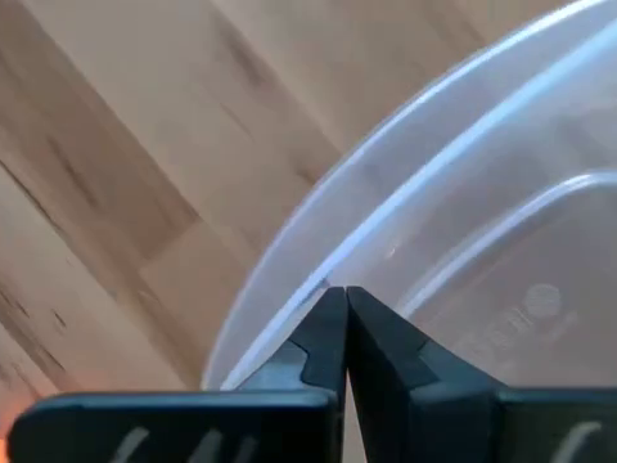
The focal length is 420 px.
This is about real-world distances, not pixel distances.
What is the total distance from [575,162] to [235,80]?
0.091m

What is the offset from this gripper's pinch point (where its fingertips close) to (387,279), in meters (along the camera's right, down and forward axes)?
(0.013, -0.005, 0.010)

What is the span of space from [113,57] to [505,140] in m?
0.112

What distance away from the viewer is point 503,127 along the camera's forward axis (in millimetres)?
105

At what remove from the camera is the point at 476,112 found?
104 millimetres

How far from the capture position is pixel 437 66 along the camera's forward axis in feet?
0.340

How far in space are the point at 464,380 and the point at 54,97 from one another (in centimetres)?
13.7

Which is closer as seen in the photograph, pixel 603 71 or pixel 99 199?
pixel 603 71

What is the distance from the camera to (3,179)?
0.137m

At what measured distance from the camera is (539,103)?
0.102m

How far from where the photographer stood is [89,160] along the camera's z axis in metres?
0.128

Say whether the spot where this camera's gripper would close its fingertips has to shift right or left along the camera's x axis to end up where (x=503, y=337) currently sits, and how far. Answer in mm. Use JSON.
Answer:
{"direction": "right", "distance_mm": 45}

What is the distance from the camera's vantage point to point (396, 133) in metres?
0.109

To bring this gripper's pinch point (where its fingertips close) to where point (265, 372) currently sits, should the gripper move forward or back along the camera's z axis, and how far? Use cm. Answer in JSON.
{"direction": "back", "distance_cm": 4.6}

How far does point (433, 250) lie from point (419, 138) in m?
0.031

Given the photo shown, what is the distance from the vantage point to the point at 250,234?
123 millimetres

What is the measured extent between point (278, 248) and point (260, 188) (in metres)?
0.018

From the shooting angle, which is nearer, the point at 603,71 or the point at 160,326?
the point at 603,71

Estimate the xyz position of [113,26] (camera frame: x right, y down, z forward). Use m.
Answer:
(-0.057, -0.060, 0.120)

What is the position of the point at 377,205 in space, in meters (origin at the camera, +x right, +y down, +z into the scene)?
(0.019, -0.007, 0.113)

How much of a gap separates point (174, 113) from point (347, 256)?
0.064 m

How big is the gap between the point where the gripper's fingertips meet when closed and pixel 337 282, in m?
0.011

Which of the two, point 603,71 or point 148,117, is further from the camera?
point 148,117

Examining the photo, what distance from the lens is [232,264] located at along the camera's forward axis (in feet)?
0.412

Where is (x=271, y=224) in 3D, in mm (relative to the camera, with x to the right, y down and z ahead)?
(-11, -2, 121)
